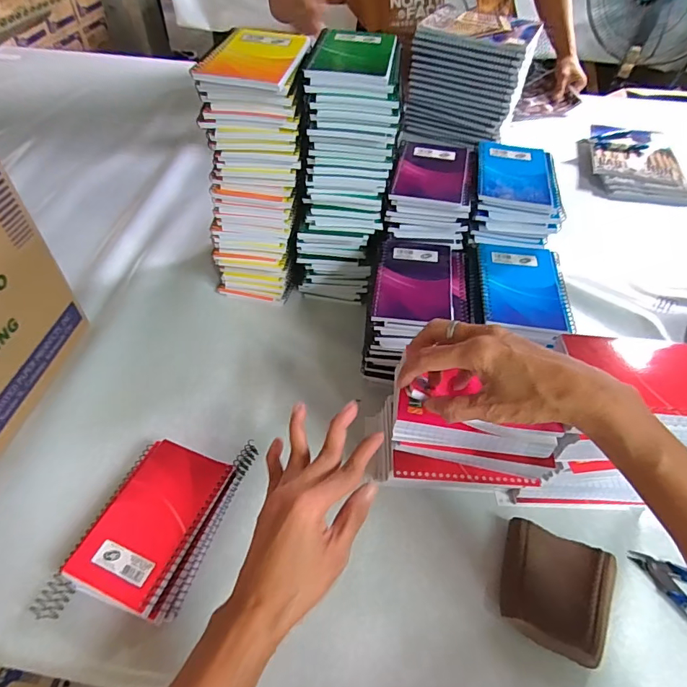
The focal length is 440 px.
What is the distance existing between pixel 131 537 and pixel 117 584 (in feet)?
0.119

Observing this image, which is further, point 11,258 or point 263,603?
point 11,258

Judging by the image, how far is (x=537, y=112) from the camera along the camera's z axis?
1.051 metres

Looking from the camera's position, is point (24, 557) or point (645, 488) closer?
point (645, 488)

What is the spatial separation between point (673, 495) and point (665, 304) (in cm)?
48.6

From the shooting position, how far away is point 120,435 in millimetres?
457

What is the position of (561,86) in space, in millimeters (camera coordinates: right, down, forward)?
(528, -622, 1061)

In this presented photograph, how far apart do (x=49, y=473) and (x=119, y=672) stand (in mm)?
190

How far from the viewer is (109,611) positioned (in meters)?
0.360

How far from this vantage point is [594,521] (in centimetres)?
42.7

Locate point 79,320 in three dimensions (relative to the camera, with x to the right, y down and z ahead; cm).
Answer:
(-32.9, -2.9, 54.8)

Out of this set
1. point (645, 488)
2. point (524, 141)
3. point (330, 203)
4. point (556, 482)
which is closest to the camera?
point (645, 488)

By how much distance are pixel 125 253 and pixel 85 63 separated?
0.710 meters

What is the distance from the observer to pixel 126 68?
3.460 feet

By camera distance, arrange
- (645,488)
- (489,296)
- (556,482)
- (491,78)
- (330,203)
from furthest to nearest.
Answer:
(491,78), (330,203), (489,296), (556,482), (645,488)

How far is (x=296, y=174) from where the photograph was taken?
1.597 ft

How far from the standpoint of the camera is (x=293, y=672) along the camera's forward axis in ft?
1.113

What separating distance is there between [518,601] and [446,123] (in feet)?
2.827

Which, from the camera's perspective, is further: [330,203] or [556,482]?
[330,203]

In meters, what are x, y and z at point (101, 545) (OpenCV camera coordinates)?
(-0.204, 0.170, 0.369)

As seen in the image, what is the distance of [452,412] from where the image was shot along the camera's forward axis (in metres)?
0.323

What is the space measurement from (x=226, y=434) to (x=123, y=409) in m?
0.114

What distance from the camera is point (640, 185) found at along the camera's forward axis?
0.802 meters
